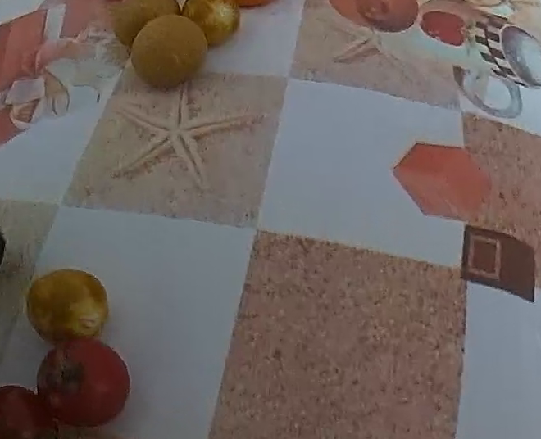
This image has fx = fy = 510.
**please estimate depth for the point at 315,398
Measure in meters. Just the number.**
0.121

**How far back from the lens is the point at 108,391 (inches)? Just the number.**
4.2

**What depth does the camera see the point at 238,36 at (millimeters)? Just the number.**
196

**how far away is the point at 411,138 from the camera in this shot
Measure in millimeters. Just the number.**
167

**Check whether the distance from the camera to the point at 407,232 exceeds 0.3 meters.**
nope

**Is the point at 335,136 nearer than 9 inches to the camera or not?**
yep

